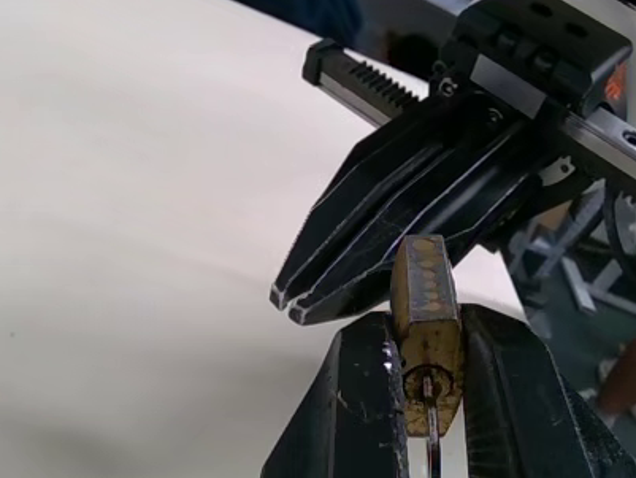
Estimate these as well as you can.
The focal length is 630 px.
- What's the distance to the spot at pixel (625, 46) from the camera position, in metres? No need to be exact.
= 0.14
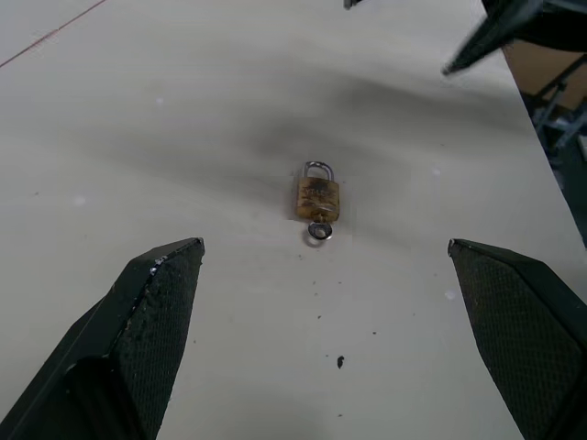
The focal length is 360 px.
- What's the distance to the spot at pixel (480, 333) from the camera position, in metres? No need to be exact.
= 0.09
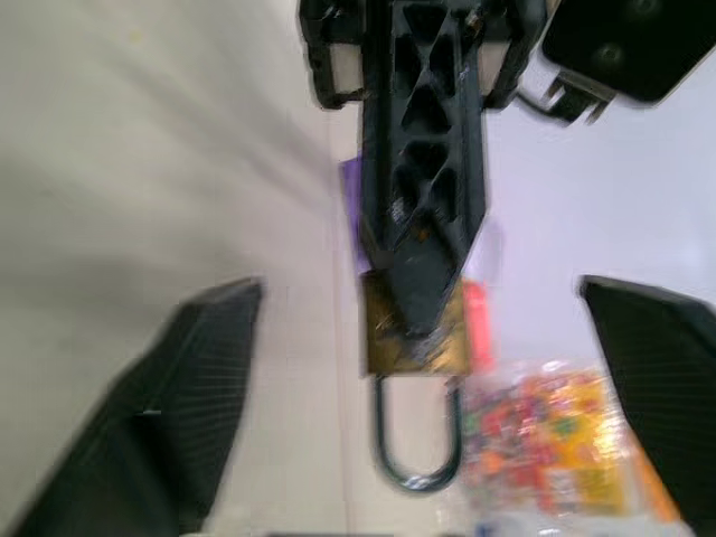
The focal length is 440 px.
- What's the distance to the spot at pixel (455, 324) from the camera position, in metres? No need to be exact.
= 0.10
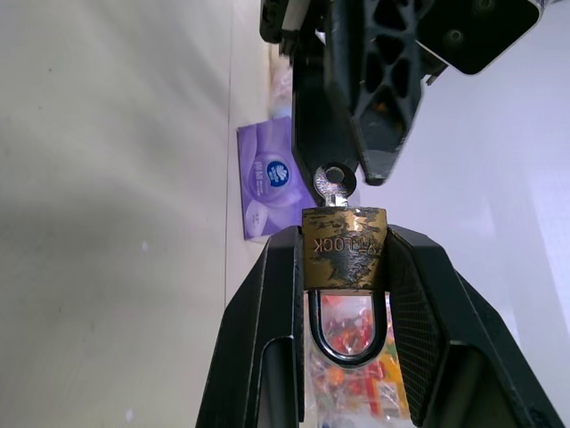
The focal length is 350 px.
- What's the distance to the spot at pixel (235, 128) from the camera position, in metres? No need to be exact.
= 0.39
